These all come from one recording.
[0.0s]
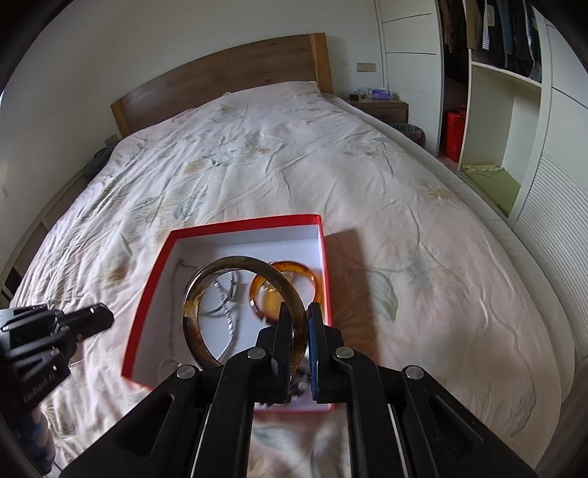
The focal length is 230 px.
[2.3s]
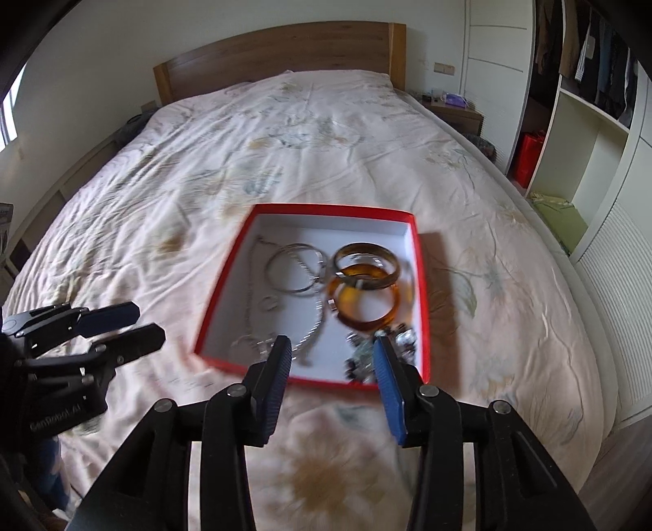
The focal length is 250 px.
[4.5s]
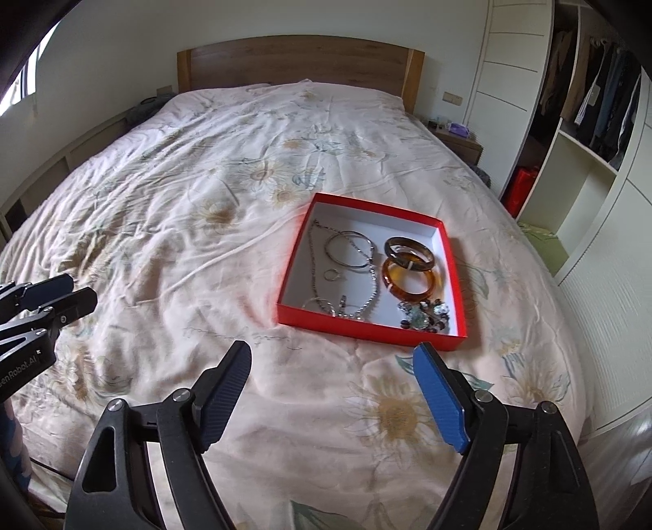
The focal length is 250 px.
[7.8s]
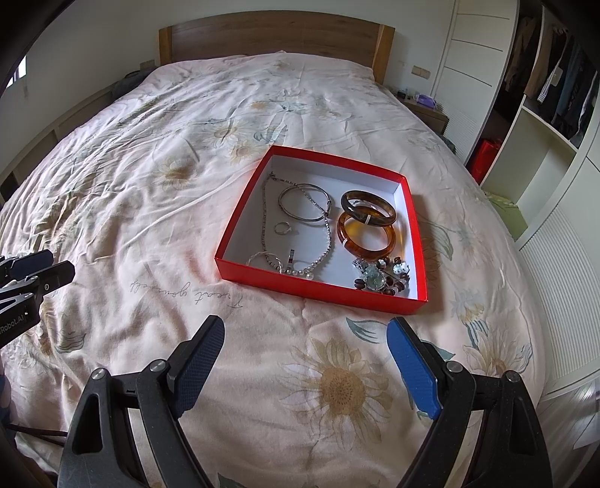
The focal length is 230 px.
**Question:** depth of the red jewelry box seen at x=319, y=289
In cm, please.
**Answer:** 20.3

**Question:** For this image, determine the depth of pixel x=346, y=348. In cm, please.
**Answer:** 19.4

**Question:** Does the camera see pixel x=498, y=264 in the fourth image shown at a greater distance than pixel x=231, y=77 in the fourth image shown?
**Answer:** No.

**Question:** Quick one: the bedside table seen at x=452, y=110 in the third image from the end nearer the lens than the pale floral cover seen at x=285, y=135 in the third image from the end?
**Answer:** No.

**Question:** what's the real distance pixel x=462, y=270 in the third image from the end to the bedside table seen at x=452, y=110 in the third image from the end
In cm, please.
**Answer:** 160.4

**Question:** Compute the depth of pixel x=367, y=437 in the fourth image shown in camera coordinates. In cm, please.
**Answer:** 13.1

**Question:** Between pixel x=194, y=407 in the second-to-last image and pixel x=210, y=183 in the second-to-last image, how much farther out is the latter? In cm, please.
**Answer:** 36.3

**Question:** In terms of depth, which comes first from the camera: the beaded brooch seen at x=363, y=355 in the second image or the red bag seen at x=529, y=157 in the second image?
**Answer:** beaded brooch

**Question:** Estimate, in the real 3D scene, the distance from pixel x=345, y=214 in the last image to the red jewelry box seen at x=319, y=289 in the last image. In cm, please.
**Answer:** 11.5

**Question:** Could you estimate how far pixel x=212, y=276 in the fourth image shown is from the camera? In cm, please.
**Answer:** 22.3

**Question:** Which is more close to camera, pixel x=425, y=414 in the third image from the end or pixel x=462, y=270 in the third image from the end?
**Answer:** pixel x=425, y=414 in the third image from the end

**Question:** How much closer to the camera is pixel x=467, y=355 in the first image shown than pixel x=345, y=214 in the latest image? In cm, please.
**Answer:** 13.8

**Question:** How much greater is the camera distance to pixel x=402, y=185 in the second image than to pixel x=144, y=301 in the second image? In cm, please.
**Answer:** 9.0

